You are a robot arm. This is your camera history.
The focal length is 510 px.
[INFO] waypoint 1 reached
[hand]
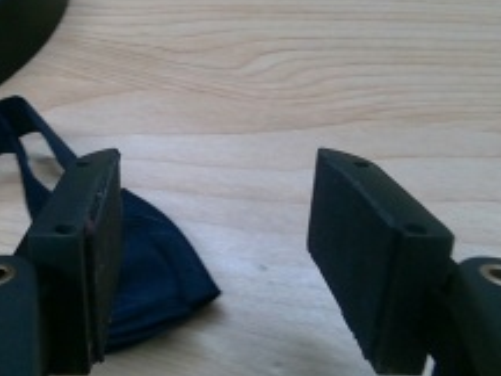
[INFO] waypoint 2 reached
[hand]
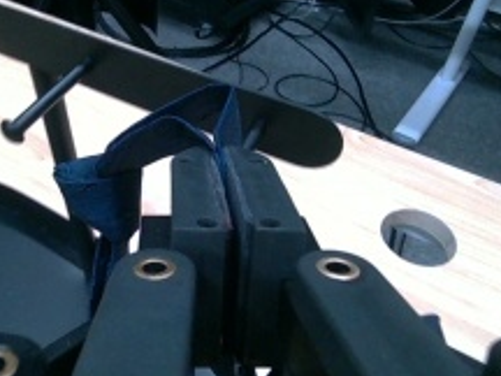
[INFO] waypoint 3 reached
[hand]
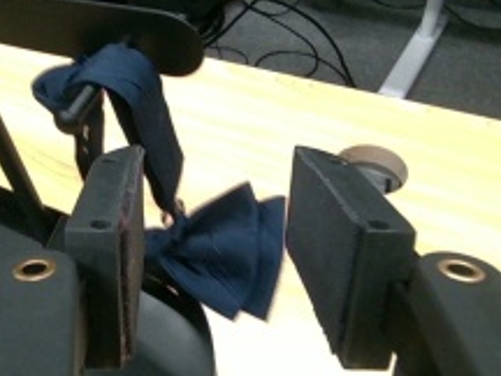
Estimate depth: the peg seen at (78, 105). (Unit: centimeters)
13.7
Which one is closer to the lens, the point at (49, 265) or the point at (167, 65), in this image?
point at (49, 265)
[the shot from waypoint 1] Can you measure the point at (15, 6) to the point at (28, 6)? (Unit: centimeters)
0.8
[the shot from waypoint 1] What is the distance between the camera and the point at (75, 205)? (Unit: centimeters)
7.6
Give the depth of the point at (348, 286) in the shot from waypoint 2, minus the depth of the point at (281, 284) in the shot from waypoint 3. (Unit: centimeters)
-23.4
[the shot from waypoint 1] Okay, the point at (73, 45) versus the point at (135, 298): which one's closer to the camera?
point at (135, 298)
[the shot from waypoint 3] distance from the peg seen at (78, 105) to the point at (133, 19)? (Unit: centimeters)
3.5
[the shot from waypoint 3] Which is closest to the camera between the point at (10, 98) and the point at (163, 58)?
point at (163, 58)
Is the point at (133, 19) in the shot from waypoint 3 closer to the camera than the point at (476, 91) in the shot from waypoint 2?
yes
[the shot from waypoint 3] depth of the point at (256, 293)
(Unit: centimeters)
19.8
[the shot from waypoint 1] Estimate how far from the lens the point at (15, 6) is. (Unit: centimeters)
18.3
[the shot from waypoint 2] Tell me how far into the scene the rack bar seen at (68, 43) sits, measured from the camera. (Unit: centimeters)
17.1
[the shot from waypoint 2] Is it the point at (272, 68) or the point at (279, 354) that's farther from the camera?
point at (272, 68)
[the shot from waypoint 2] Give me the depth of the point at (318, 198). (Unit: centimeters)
38.7
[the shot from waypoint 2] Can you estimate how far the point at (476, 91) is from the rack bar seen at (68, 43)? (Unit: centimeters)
163.6
